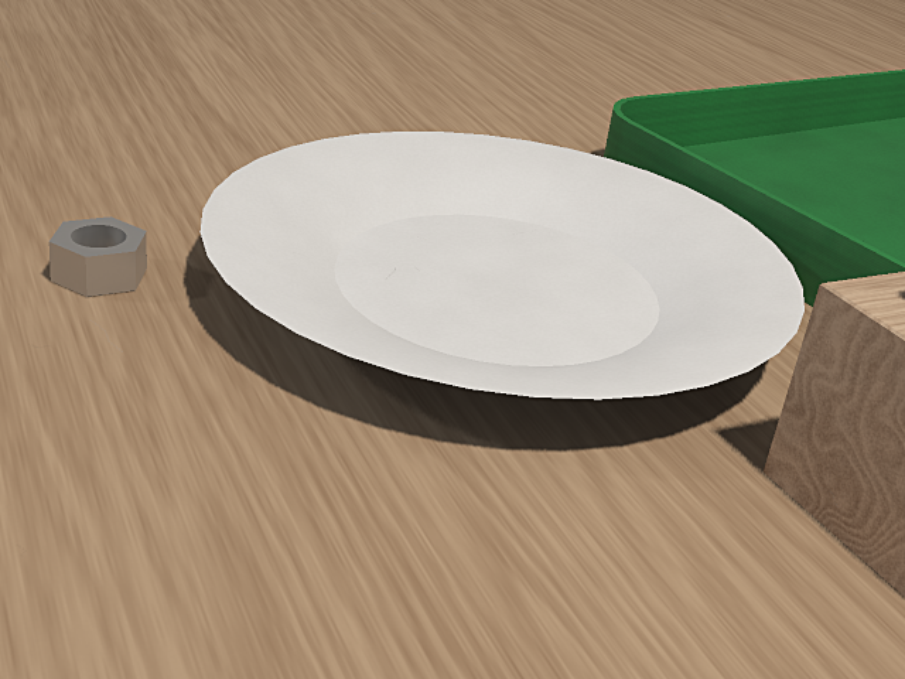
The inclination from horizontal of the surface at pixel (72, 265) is 90 degrees.
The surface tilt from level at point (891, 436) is 90 degrees.
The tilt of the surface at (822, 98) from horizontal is 90 degrees.
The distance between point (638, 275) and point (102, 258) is 13 cm.
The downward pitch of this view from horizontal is 29 degrees.
